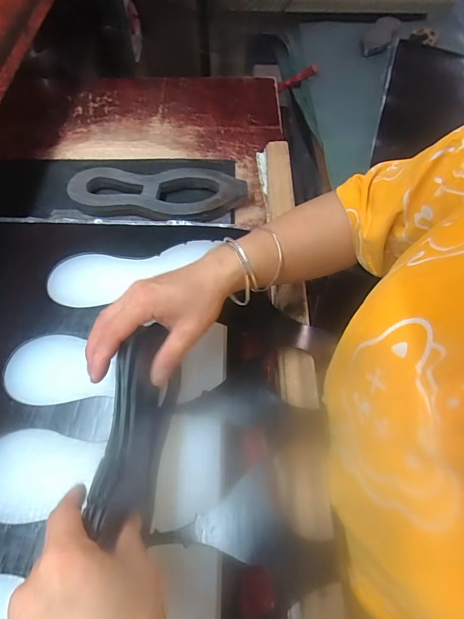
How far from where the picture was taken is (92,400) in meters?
0.339

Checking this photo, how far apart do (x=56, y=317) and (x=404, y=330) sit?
1.093 ft

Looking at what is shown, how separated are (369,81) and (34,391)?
1.330 meters

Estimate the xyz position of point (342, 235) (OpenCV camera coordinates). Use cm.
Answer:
(11.0, -7.4, 36.1)

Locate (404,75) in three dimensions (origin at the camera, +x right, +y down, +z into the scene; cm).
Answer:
(57.1, -77.4, 120.0)

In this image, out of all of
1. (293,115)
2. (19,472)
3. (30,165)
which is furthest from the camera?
(293,115)

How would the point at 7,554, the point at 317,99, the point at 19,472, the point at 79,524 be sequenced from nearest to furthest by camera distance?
the point at 79,524, the point at 7,554, the point at 19,472, the point at 317,99

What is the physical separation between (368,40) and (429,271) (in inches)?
56.85

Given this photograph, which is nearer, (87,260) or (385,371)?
(385,371)

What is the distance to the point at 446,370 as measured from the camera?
20.3 cm

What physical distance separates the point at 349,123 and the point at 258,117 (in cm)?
57.1

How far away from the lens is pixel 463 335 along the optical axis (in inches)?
8.01

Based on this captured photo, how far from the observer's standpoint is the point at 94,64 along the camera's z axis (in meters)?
0.875

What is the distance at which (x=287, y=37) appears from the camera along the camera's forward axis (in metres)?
1.388

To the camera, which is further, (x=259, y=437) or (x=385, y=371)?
(x=259, y=437)

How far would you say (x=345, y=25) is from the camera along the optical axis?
1.406 meters

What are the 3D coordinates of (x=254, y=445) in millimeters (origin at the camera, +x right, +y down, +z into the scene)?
(19, 118, 315)

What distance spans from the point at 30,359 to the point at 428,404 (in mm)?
346

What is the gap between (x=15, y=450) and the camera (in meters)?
0.320

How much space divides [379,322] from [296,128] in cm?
128.8

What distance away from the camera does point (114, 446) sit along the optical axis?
25.0 centimetres

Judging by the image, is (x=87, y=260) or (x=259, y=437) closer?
(x=259, y=437)

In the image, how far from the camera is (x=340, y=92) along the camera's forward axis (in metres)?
1.158
